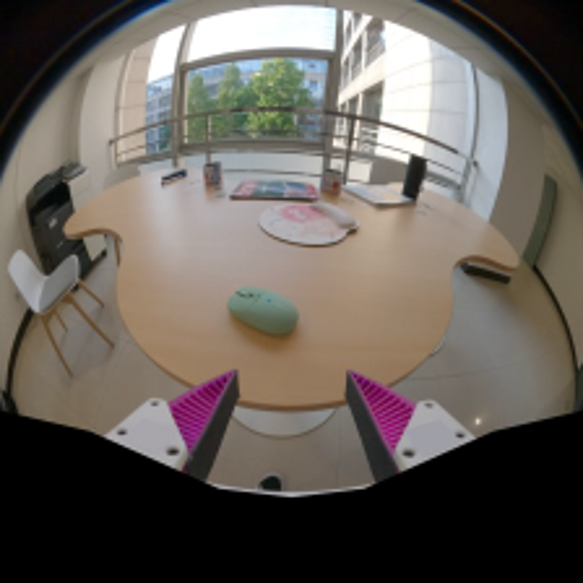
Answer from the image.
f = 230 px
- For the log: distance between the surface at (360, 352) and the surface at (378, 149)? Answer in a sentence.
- The Euclidean distance from the surface at (360, 352) to the surface at (378, 149) measures 213.3 cm.
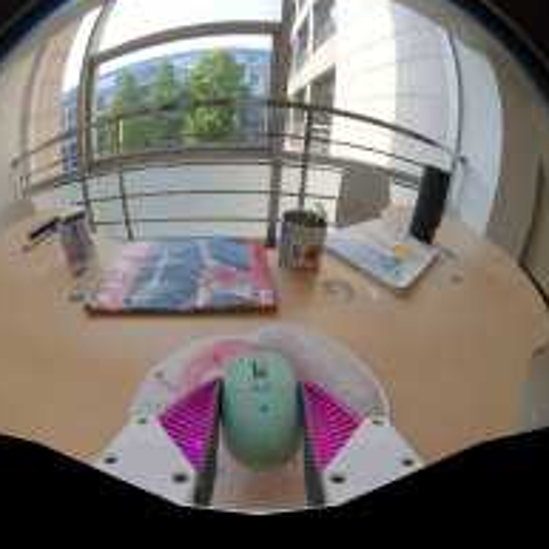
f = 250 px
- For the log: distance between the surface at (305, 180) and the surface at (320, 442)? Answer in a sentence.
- The Euclidean distance from the surface at (305, 180) to the surface at (320, 442) measures 169.7 cm.
